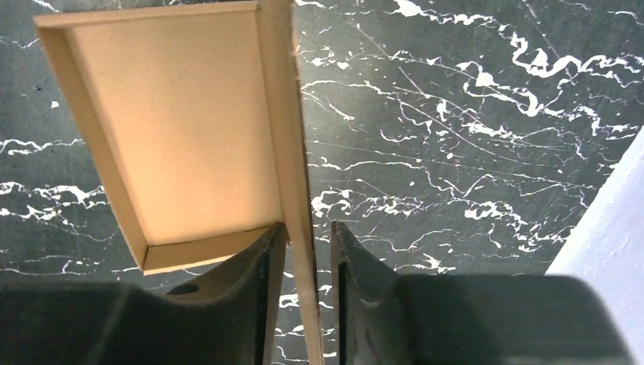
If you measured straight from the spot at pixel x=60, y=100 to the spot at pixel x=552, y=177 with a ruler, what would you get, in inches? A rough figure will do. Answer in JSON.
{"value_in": 20}
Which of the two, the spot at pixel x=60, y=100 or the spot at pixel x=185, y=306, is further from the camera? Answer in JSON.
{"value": "spot at pixel x=60, y=100"}
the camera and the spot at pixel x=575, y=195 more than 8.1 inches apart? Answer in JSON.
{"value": true}
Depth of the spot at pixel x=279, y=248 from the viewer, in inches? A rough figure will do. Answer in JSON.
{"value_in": 5}
